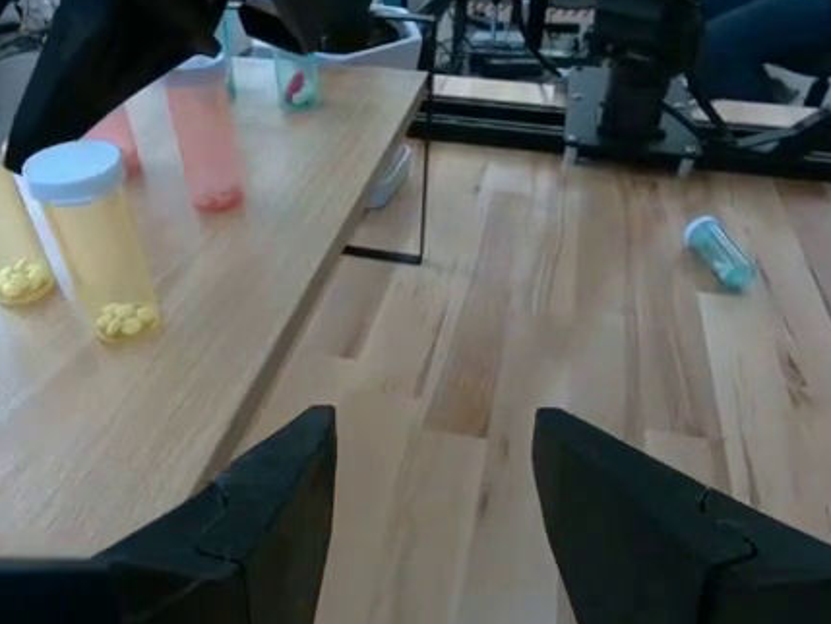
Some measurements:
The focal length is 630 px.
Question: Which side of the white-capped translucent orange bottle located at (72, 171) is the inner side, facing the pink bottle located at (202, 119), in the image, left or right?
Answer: right

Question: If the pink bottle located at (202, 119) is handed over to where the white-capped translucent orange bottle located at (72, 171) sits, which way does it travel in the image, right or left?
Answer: left

